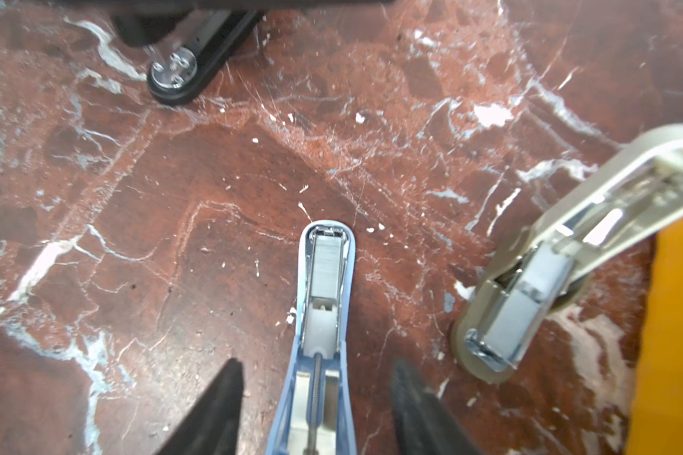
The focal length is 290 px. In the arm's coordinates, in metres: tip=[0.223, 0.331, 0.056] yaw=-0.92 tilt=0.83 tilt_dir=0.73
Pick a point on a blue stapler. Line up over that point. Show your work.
Blue stapler: at (312, 430)
Spot straight below the gripper: (315, 363)
Offset right in the image ~ 0.000 m
Offset up in the image ~ -0.019 m
Image right, in the arm's axes = (cos(yaw), sin(yaw)) = (cos(-0.92), sin(-0.92)) = (0.606, -0.796)
Image up, in the arm's axes = (-sin(yaw), cos(yaw)) = (0.796, 0.606)
Move = offset right * image right + offset up * image up = 0.000 * (0.606, -0.796) + (-0.019) * (0.796, 0.606) = (-0.015, -0.012) m
Goal = tip + move = (0.223, 0.331) + (-0.015, -0.012) = (0.208, 0.319) m
Distance to move = sqrt((-0.015)**2 + (-0.012)**2) = 0.019 m
Lined up before the move (within 0.02 m)? 0.019 < 0.02, so yes
